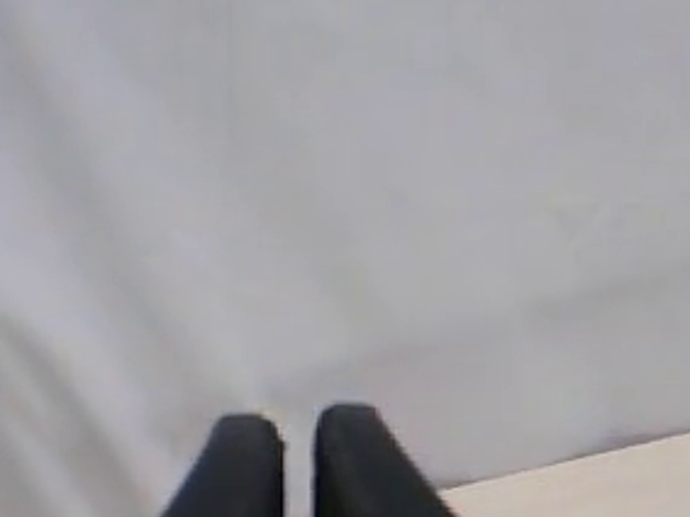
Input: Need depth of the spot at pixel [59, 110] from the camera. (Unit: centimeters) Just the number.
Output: 85.7
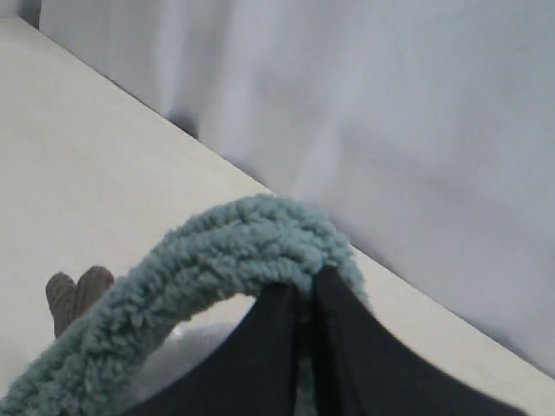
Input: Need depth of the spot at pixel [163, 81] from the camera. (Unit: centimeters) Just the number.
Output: 53.7
